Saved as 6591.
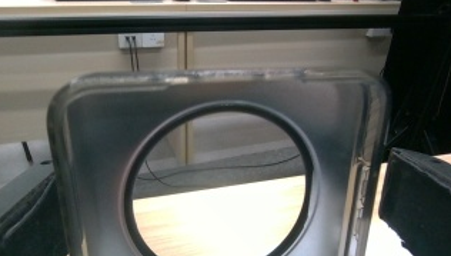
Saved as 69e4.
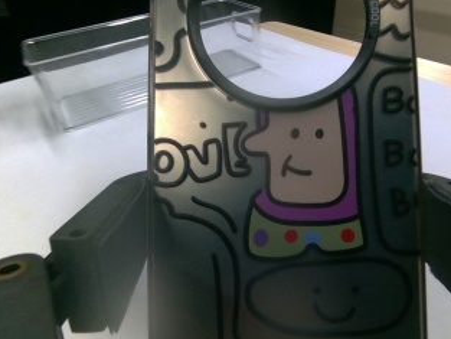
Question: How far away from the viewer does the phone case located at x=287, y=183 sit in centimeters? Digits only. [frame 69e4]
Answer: 8.2

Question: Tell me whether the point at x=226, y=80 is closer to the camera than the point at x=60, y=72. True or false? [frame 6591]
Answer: true

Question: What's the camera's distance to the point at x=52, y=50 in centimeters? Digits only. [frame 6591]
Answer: 107.2

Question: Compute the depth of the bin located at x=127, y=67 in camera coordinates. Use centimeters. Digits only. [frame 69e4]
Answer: 33.9

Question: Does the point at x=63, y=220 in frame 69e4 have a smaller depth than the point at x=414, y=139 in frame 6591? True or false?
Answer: true

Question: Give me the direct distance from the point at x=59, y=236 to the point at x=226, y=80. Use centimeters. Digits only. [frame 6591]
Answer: 5.7

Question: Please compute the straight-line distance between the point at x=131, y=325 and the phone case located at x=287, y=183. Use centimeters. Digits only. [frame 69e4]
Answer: 13.3

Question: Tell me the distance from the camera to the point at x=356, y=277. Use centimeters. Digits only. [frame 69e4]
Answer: 7.7

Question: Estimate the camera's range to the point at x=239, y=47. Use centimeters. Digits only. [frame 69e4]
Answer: 38.7

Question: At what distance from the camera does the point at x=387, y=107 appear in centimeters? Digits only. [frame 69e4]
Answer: 7.8

